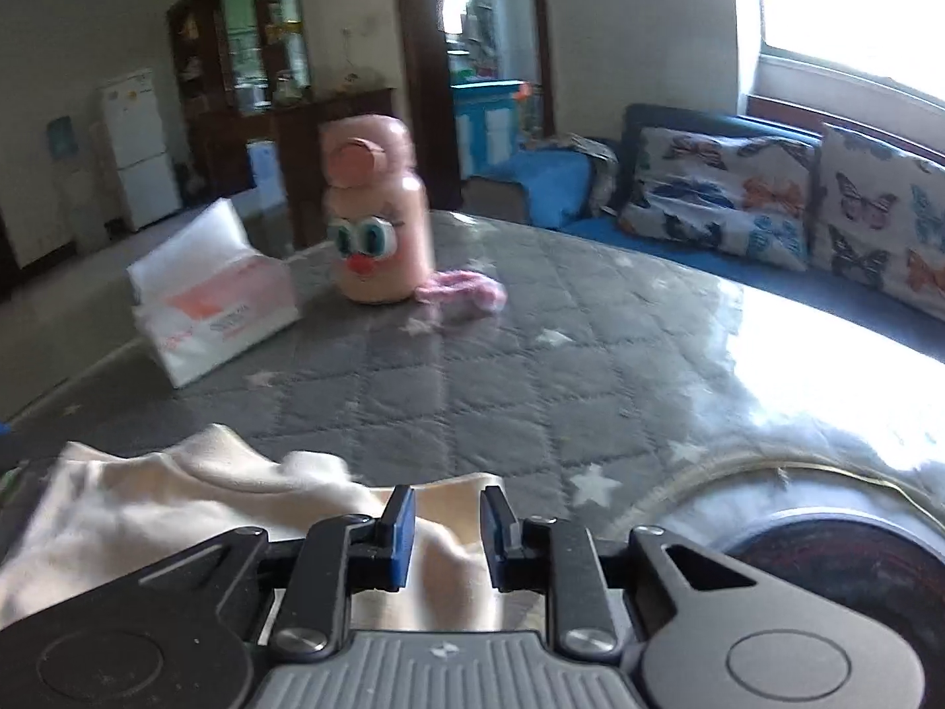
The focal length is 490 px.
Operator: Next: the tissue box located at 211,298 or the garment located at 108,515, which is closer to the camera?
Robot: The garment.
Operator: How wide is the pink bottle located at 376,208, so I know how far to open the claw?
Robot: 8.1cm.
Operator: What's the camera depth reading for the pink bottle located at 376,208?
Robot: 35.3cm.
